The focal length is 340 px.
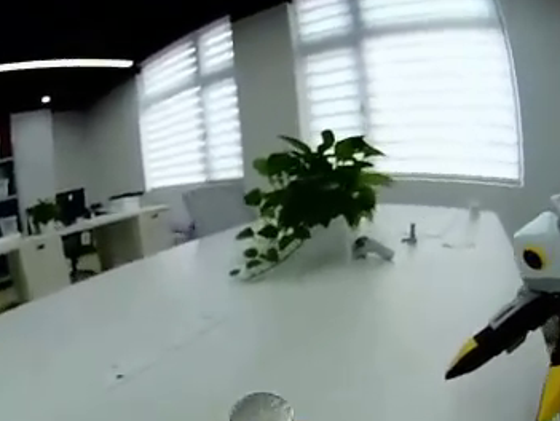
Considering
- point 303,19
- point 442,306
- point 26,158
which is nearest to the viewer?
point 442,306

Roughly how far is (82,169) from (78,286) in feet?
16.314

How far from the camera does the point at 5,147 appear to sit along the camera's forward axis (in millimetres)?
3776

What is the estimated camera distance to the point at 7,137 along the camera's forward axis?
3.807m

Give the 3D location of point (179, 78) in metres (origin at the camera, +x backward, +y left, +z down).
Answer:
(-3.655, 1.128, -1.595)

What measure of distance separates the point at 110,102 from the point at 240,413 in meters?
5.392

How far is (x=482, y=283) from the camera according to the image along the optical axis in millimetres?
676

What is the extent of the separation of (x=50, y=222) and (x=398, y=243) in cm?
302.5

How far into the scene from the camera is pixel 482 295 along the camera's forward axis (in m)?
0.604

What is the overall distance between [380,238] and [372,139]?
1578 millimetres

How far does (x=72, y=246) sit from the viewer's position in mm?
3413

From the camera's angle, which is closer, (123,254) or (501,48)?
(501,48)

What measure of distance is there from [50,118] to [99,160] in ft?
3.868

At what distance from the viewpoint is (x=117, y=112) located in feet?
14.552

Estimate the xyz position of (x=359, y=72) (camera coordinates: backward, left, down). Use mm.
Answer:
(-2507, -637, -1126)

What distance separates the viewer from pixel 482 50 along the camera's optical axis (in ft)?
6.409

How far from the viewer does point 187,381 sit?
15.79 inches

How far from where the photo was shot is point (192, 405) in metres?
0.349

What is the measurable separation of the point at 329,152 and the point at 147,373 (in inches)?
28.64

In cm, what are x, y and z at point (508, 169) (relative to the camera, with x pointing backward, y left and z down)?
(-200.2, -160.9, -37.4)

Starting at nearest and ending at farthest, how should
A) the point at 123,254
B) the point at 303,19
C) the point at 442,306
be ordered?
the point at 442,306, the point at 303,19, the point at 123,254

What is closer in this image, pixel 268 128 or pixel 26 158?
pixel 268 128

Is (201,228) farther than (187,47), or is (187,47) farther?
(187,47)
